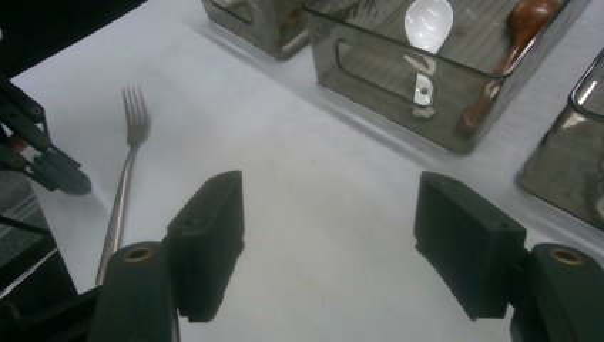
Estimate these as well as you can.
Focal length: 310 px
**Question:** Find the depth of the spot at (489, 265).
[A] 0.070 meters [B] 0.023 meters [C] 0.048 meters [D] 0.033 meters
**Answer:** A

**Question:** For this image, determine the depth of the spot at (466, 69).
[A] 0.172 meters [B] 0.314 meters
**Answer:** A

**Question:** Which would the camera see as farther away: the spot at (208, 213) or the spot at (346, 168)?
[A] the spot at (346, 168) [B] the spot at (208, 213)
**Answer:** A

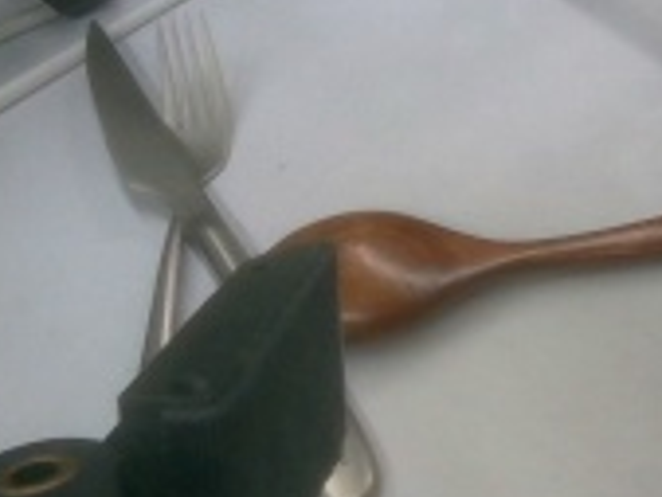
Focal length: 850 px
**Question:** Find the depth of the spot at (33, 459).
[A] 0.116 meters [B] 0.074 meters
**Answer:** B

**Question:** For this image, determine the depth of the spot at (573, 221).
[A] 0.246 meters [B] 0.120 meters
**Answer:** A

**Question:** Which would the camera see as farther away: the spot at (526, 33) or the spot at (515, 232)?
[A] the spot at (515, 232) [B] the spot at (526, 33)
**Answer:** B

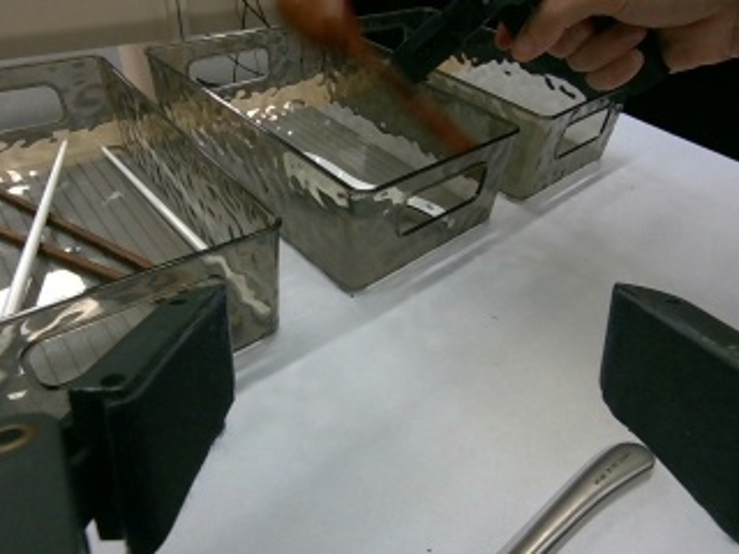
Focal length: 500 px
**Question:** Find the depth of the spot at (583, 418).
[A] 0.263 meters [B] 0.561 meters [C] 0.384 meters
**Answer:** A

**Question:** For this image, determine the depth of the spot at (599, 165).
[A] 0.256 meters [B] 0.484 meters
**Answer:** B

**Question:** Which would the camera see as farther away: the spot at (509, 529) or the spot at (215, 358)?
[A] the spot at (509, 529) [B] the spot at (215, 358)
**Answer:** A

